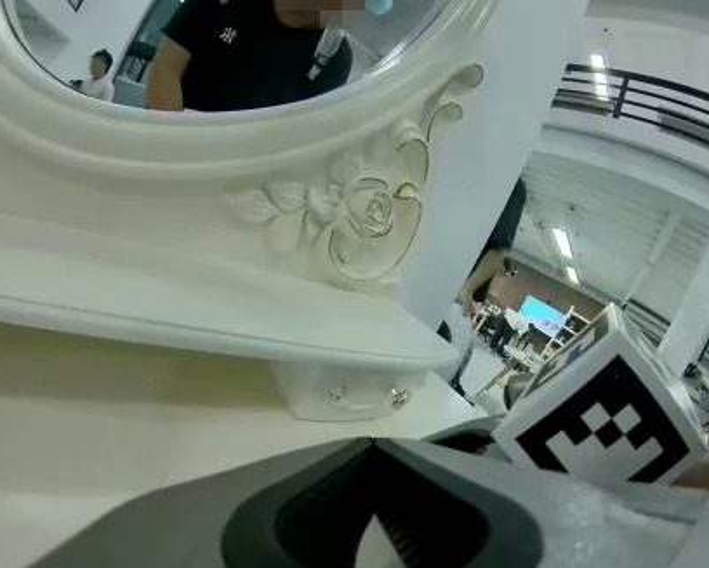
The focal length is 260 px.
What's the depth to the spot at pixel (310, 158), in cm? 21.8 centimetres
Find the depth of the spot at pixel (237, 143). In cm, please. 17.9 centimetres
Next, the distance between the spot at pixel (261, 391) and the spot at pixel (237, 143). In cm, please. 20.8 centimetres
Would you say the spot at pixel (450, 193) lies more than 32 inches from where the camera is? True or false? false
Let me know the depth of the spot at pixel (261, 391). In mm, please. 221 millimetres
